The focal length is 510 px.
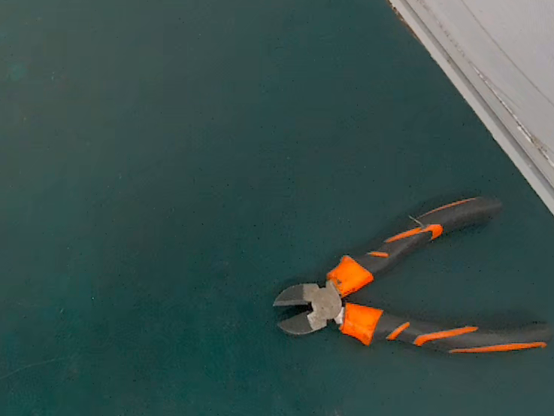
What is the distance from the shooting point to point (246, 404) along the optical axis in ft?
0.996

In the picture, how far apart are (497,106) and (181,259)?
29.9 cm

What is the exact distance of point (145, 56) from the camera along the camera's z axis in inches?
15.75

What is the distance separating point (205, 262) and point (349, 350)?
0.341ft

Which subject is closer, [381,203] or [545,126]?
[381,203]

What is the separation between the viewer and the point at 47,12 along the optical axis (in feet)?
1.352

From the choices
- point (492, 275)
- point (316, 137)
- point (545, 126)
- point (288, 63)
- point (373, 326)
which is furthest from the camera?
point (545, 126)

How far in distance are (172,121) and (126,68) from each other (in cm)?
6.2

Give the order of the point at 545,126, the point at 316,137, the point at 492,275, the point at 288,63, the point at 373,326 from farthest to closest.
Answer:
the point at 545,126, the point at 288,63, the point at 316,137, the point at 492,275, the point at 373,326

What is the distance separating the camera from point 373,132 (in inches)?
15.15

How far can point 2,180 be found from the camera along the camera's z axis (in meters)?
0.349

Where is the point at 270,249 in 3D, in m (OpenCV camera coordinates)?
(-0.006, 0.026, 0.343)

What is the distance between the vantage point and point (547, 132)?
1.425ft

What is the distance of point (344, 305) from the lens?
31.5 centimetres

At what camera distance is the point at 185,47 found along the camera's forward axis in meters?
0.406

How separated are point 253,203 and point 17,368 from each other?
7.23 inches

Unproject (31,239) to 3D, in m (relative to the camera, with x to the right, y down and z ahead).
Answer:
(-0.171, 0.021, 0.333)

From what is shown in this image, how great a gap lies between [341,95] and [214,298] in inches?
6.90

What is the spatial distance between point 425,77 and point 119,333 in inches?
11.27

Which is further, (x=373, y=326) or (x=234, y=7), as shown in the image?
(x=234, y=7)

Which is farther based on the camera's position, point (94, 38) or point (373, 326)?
point (94, 38)

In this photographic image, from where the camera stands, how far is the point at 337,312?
315 mm

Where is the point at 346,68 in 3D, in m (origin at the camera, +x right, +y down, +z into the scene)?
(0.051, -0.102, 0.407)
